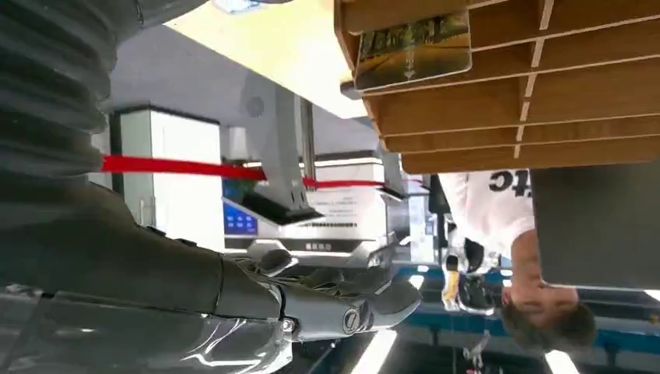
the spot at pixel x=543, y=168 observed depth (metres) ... 0.303
